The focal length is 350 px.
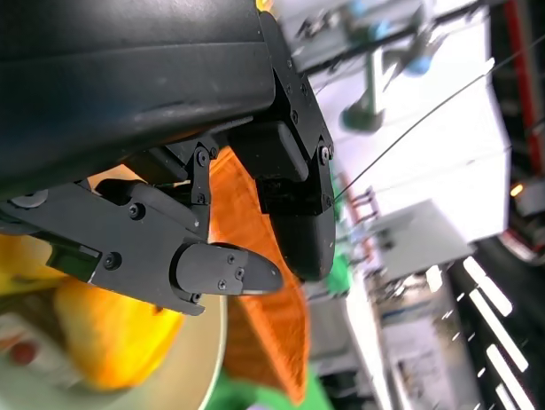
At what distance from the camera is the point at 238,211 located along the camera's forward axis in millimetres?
509

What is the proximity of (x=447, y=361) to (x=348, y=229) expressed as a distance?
562.1cm

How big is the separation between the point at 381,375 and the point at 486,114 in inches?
59.57

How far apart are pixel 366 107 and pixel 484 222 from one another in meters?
1.424

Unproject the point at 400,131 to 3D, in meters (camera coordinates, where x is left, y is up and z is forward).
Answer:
(-0.738, 0.423, 1.981)

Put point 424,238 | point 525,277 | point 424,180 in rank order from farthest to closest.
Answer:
point 525,277 > point 424,180 > point 424,238

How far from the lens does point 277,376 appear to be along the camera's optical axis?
375 millimetres

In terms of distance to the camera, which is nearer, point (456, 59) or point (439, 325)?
point (456, 59)

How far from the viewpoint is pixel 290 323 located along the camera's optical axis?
1.758 feet

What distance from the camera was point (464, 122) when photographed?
192.5 cm

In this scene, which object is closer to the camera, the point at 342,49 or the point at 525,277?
the point at 342,49

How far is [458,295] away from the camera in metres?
5.430

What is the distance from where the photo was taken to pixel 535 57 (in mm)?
2849

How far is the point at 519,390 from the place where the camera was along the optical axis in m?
5.086

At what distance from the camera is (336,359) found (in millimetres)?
1334

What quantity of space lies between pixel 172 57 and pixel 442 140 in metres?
2.174

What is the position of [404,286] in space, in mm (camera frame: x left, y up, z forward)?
(-2105, -1292, 5468)

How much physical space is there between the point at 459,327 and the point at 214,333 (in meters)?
6.284

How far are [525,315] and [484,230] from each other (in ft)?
12.224

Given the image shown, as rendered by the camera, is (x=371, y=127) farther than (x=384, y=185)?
No

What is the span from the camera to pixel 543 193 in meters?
4.062

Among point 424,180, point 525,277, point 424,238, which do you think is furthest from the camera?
point 525,277

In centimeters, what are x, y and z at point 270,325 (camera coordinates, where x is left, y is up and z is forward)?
(0.2, -18.2, 52.9)
